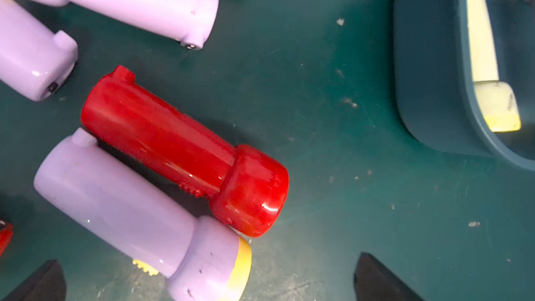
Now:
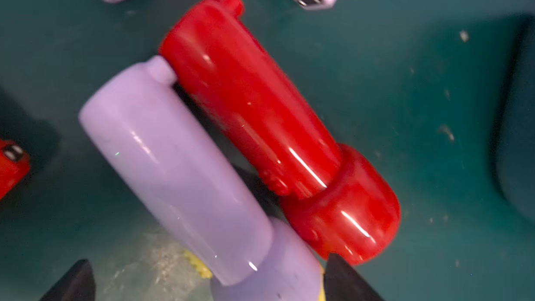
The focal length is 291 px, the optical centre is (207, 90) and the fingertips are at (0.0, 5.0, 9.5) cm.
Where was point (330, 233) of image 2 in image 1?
[238, 214]
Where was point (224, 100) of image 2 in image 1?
[132, 144]
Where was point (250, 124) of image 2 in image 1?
[155, 155]
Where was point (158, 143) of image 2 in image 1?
[88, 189]
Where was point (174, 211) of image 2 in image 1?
[112, 234]
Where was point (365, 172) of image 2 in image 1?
[256, 161]
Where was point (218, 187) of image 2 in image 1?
[142, 207]
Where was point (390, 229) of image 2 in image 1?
[281, 198]
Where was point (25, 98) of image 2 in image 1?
[1, 184]
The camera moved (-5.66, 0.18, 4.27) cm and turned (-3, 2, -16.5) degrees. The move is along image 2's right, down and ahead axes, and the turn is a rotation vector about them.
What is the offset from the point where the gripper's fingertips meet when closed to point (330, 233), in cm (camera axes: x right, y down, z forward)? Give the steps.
Match in image 1: (238, 214)
Lens distortion: small
Without the rotation = (238, 214) rotated by (3, -2, 16.5) degrees = (194, 199)
Shift in x = 194 - 330 = -136 px
Pixels from centre = 194 - 207 = -13 px
Depth = (focal length · move right - pixels from centre · move ahead) / shift = (291 · (-5.66) - (-13) · 4.27) / (-136) = (-1647.06 - (-55.51)) / (-136) = -1591.55 / (-136) = 11.7 cm
Right of the camera ≈ 5.0 cm
Down from the camera ≈ 5.4 cm
Offset = (right, down, depth) - fingertips = (5.0, 5.4, 11.7) - (0.0, 5.0, 9.5) = (5.0, 0.4, 2.2) cm
Between the fingers? no
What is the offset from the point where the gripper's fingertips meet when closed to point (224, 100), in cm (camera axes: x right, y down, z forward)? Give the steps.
Match in image 1: (132, 144)
Lens distortion: small
Without the rotation = (132, 144) rotated by (3, -2, 16.5) degrees = (112, 104)
Shift in x = 112 - 224 = -112 px
Pixels from centre = 112 - 207 = -95 px
Depth = (focal length · move right - pixels from centre · move ahead) / shift = (291 · (-5.66) - (-95) · 4.27) / (-112) = (-1647.06 - (-405.65)) / (-112) = -1241.41 / (-112) = 11.1 cm
Right of the camera = (x - centre x) · depth / focal length = (224 - 207) · 11.1 / 291 = 0.6 cm
Down from the camera = (y - centre y) · depth / focal length = (100 - 90) · 11.1 / 291 = 0.4 cm
Offset = (right, down, depth) - fingertips = (0.6, 0.4, 11.1) - (0.0, 5.0, 9.5) = (0.6, -4.6, 1.6) cm
Between the fingers? no
